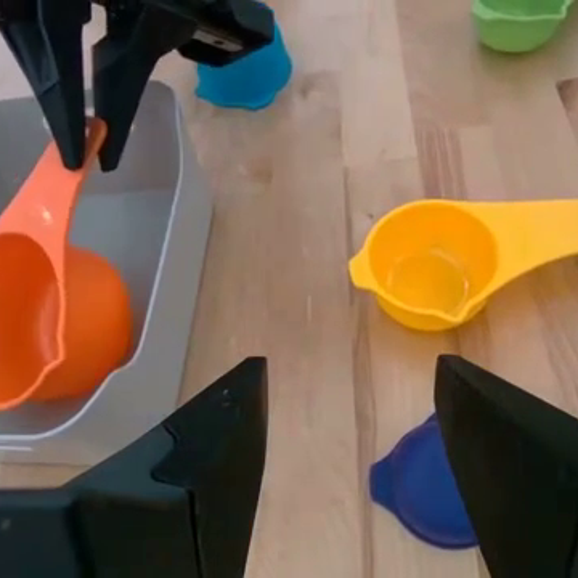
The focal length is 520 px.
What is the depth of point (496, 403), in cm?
8.0
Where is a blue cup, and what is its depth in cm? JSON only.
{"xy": [241, 85], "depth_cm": 36.3}
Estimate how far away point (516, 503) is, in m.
0.07
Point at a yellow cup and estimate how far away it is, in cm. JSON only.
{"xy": [445, 251], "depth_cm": 27.3}
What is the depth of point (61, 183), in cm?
22.9
